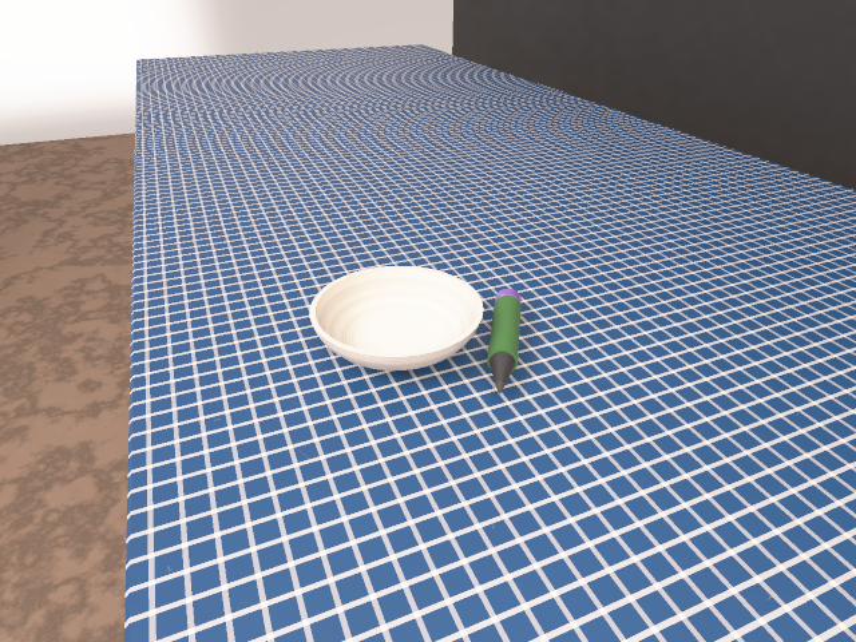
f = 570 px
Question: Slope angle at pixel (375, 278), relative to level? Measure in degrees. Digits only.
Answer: 68

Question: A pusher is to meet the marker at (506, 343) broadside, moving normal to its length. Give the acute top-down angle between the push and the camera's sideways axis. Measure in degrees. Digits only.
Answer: 9

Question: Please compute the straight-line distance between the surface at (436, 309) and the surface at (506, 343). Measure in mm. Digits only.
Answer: 58

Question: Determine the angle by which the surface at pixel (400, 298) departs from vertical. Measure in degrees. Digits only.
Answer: 50

